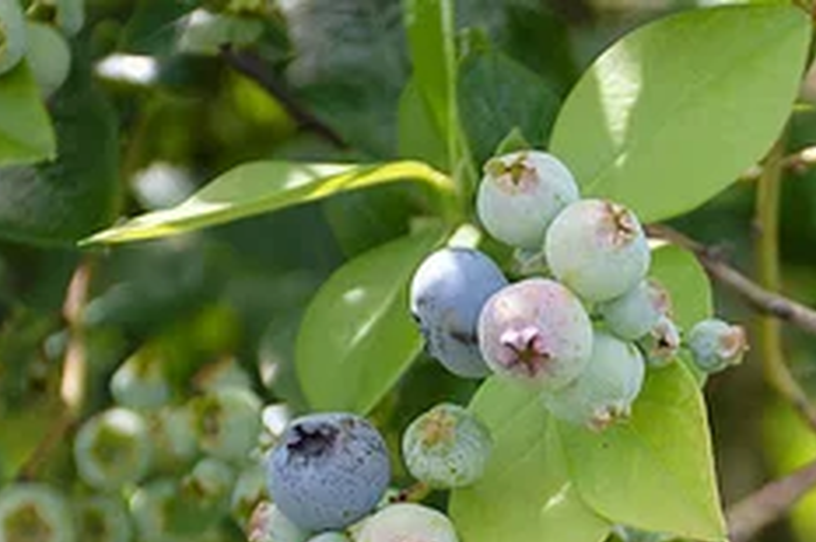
| the green leaf at column 264, row 194 end-to-end length | 1.5 in |
| depth to the green leaf at column 264, row 194 | 14.2 in |
